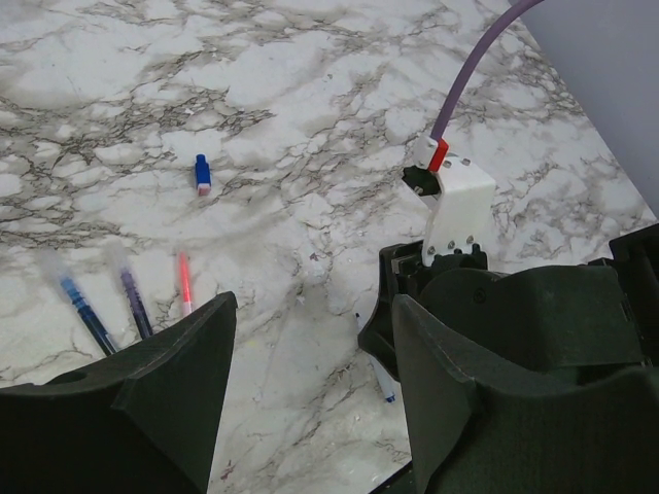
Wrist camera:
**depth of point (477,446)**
0.063 m.

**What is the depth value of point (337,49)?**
0.523 m.

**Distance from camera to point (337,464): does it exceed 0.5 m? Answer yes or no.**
No.

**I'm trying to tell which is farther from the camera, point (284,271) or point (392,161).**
Point (392,161).

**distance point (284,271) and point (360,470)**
0.189 m.

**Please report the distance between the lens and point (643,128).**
0.654 m.

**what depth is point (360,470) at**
0.345 m.

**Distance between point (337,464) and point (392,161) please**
0.332 m.

